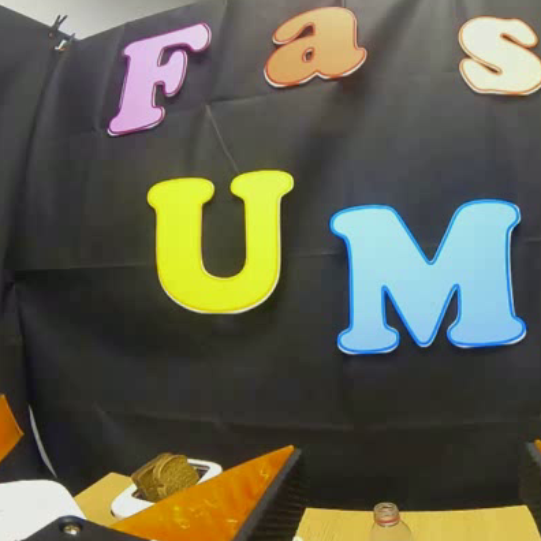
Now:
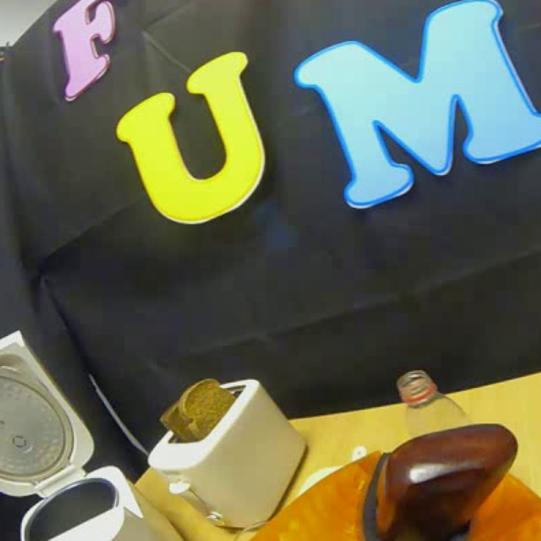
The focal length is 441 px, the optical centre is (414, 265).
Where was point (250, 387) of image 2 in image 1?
[213, 469]
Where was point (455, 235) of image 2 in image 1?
[416, 392]
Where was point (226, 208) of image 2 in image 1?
[226, 309]
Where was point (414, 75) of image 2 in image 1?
[429, 257]
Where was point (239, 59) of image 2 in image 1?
[286, 181]
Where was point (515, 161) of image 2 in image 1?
[485, 350]
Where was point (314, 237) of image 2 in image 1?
[297, 359]
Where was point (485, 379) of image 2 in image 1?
[410, 506]
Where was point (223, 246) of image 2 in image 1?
[208, 335]
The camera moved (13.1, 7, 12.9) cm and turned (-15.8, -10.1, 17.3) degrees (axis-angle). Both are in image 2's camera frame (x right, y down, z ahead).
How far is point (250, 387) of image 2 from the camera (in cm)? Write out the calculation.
Same point in image 1: (213, 469)
Lens distortion: too large to triangulate
Estimated depth ≈ 61.6 cm
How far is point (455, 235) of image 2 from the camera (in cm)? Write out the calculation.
Same point in image 1: (416, 392)
Lens distortion: too large to triangulate
Estimated depth ≈ 70.8 cm
